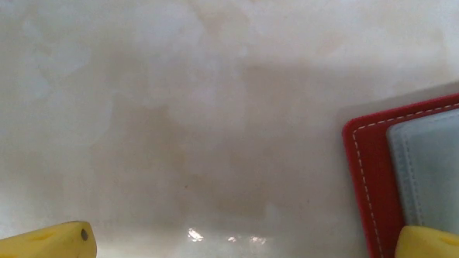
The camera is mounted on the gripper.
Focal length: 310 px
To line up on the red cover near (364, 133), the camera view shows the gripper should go up.
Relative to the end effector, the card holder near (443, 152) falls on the right.
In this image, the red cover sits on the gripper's right.
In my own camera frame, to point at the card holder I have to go up.
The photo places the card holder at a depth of 9.6 centimetres.
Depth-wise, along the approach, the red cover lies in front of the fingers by 2.0 centimetres.
